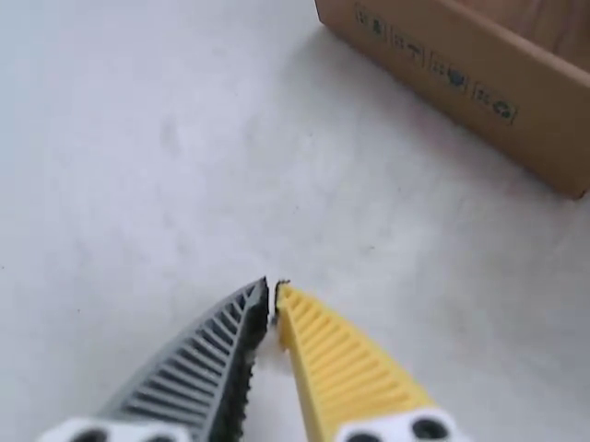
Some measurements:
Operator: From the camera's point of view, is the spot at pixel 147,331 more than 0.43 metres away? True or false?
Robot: false
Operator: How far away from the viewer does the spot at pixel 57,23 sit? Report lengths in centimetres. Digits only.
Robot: 27.5
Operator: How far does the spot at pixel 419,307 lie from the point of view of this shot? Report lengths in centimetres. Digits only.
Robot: 15.7
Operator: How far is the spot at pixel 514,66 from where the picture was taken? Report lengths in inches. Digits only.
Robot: 5.4
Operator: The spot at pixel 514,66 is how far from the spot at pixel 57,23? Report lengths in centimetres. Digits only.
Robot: 28.0
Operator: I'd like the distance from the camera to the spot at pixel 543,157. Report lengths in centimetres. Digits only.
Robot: 15.4
